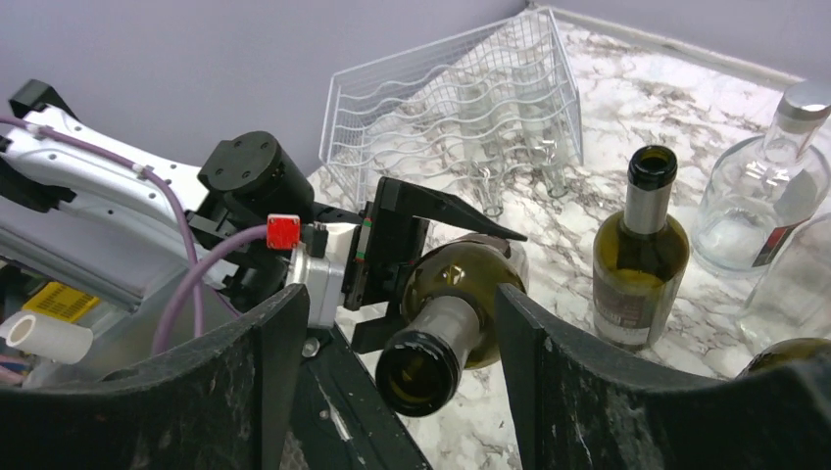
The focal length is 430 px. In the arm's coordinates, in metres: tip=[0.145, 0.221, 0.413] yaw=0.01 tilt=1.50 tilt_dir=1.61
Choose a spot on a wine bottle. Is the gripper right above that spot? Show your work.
Wine bottle: at (445, 343)
Spot straight below the gripper: (530, 461)
Gap right in the image ≈ 0.004 m
Gap up in the image ≈ -0.003 m
Image right, in the arm's axes = (cos(yaw), sin(yaw)) = (cos(0.01), sin(0.01)) = (1.000, 0.010)
Image up, in the arm's axes = (-sin(yaw), cos(yaw)) = (-0.010, 1.000)
Move = gap right × image right + gap up × image up = 0.004 × (1.000, 0.010) + (-0.003) × (-0.010, 1.000) = (0.004, -0.003) m
Target = tip + move = (0.145, 0.221) + (0.004, -0.003) = (0.149, 0.218) m
Distance to move = √(0.004² + (-0.003)²) = 0.005 m
Lined up (within 0.02 m)? 0.005 < 0.02, so yes
